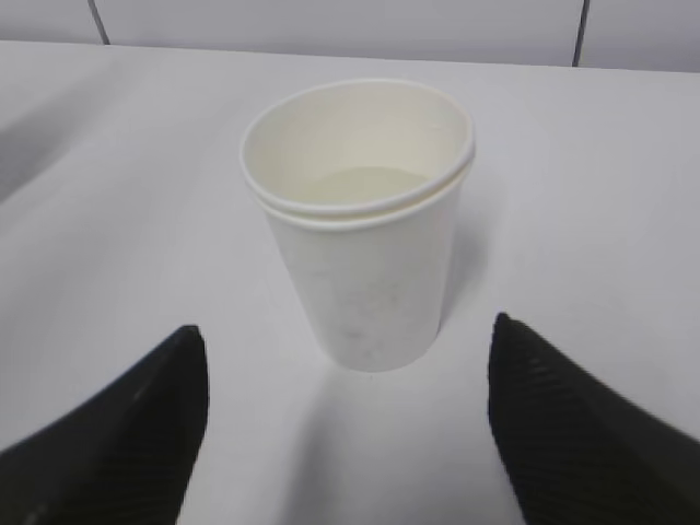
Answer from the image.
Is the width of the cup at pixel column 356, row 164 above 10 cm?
No.
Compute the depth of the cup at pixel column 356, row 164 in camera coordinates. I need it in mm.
Around 200 mm.
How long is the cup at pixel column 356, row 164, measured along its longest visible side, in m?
Around 0.097 m.
